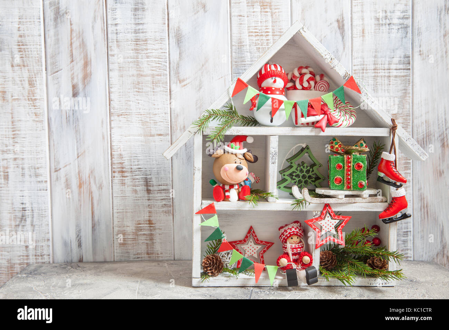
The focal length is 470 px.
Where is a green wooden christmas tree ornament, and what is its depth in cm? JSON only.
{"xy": [300, 172], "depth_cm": 77.0}
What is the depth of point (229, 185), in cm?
73.6
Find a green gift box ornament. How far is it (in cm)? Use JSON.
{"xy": [347, 166], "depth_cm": 73.1}
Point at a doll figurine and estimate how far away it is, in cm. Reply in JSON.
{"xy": [296, 254], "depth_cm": 74.9}
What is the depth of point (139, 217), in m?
0.844
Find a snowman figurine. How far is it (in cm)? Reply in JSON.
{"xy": [273, 89], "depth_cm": 72.3}
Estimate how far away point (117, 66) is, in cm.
83.2
